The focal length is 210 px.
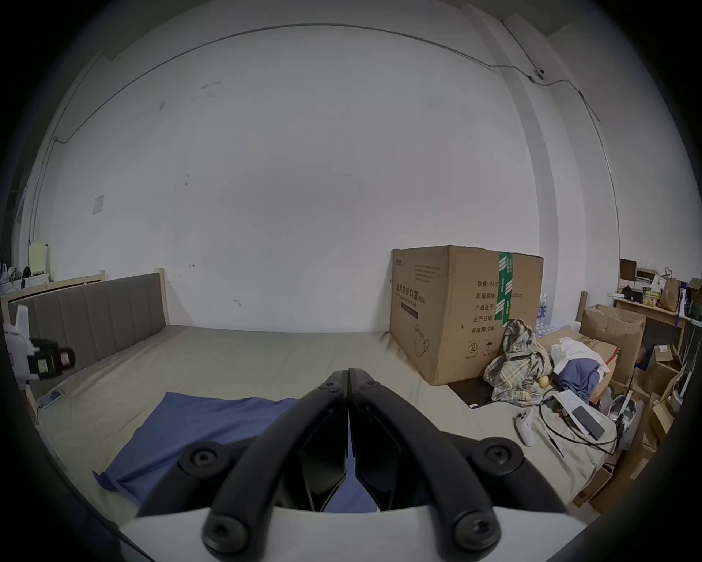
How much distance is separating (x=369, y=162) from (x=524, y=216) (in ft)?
4.446

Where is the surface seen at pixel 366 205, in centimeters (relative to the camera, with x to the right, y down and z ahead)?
(9.1, -44.4, 115.2)

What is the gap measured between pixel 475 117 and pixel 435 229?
1.104 meters

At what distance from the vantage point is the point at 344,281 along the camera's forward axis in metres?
1.196

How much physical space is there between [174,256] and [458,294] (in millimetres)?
1595

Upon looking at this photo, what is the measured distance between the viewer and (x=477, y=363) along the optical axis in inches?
26.09

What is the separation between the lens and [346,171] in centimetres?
111.2

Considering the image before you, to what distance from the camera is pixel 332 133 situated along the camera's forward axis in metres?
1.070

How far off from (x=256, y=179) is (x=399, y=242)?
934mm

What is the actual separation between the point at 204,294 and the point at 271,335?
52.2 cm

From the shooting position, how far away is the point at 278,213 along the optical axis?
110.3cm

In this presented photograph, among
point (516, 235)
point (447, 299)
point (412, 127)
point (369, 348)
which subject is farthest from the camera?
point (516, 235)

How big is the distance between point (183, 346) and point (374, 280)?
112.3 cm

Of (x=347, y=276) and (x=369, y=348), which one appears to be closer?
(x=369, y=348)

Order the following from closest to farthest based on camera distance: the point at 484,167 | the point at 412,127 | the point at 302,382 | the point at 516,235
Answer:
the point at 302,382, the point at 412,127, the point at 484,167, the point at 516,235

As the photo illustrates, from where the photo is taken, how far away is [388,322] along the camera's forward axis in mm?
1258

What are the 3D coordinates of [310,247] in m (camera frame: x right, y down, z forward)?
(-0.230, -0.191, 1.149)

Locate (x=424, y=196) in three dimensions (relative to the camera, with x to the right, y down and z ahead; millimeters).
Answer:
(459, -531, 1179)

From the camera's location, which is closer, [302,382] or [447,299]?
[447,299]

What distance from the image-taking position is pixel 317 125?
3.452 feet

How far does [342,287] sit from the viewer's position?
3.932 feet

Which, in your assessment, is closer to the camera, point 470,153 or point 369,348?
point 369,348

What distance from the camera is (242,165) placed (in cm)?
103.4
